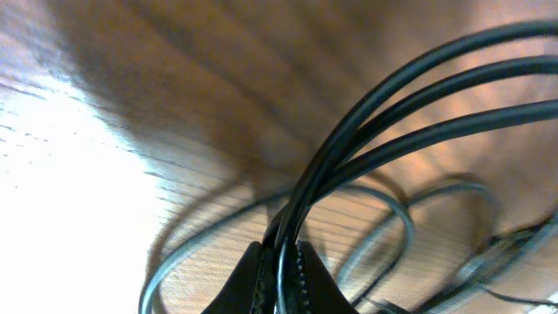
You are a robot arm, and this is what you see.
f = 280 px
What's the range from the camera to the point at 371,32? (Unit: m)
approximately 0.089 m
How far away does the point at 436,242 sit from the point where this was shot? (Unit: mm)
approximately 185 mm
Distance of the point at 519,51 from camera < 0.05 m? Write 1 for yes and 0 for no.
0
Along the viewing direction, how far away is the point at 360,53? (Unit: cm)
approximately 9.1 cm
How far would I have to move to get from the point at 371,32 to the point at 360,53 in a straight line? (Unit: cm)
approximately 0.7 cm
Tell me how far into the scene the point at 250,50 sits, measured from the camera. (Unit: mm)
approximately 78 mm
